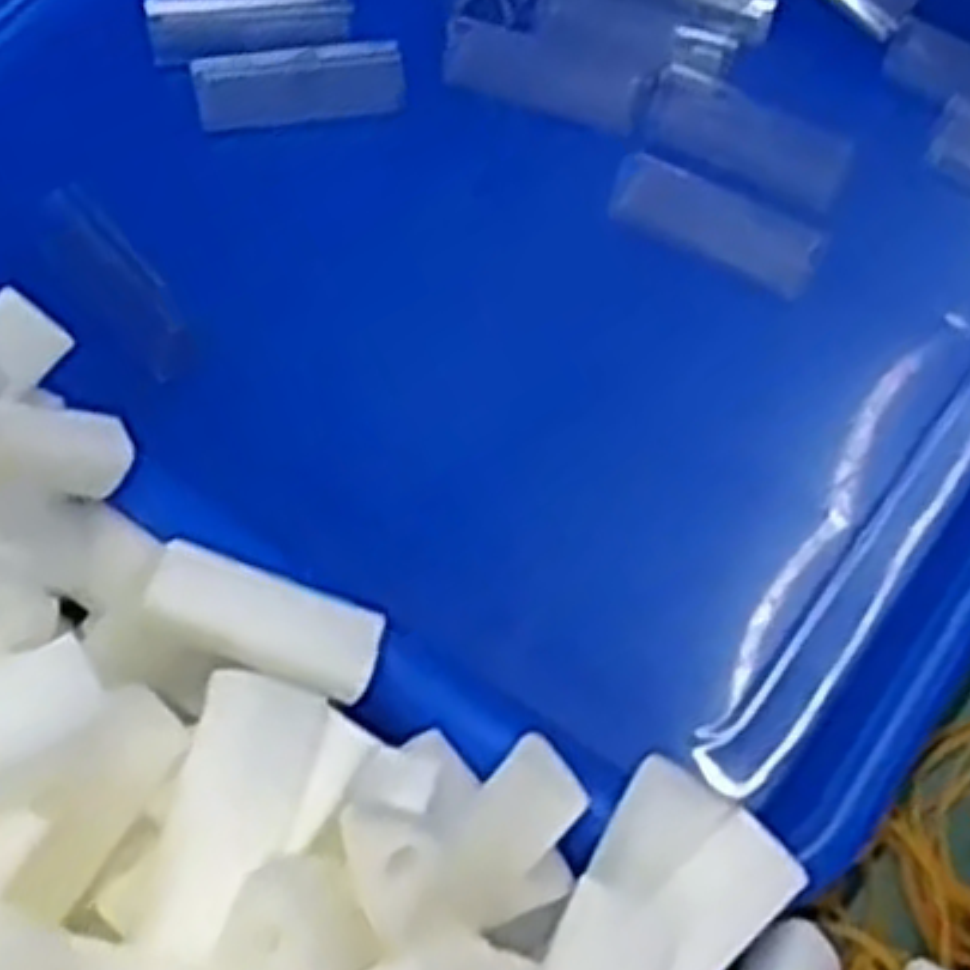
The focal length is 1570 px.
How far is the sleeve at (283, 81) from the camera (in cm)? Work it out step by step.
Opposite edges: (194, 97), (403, 75)
Physical size ≈ 5.6 cm
Apparent size = √((403 - 194)² + (97 - 75)²) = 210 px
Depth = focal length · physical size / apparent size = 1570 · 5.6 / 210 = 41.9 cm
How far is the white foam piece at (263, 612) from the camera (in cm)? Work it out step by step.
Opposite edges: (149, 578), (376, 664)
Physical size ≈ 4.7 cm
Apparent size = √((376 - 149)² + (664 - 578)²) = 243 px
Depth = focal length · physical size / apparent size = 1570 · 4.7 / 243 = 30.4 cm
